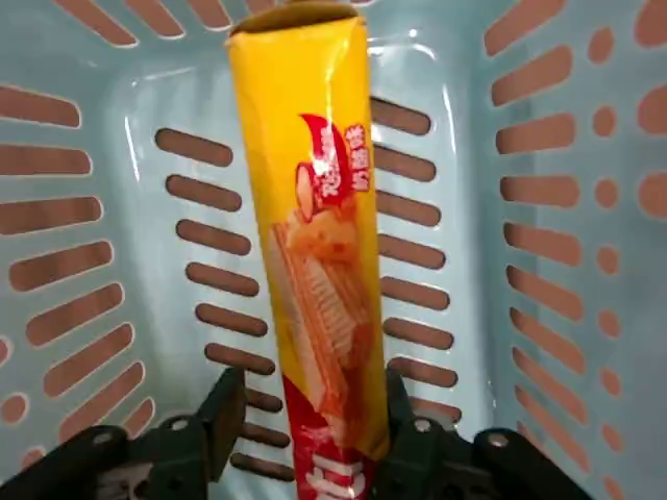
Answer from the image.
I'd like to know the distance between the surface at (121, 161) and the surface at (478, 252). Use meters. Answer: It's about 0.174 m.
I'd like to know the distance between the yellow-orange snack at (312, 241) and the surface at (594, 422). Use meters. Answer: It's about 0.116 m.
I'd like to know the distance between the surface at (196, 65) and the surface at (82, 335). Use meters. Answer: It's about 0.124 m.
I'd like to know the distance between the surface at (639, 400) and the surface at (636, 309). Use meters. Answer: It's about 0.027 m.
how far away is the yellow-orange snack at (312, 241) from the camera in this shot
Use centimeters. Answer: Roughly 9.6 cm from the viewpoint.
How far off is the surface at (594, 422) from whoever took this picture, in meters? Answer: The depth is 0.133 m.
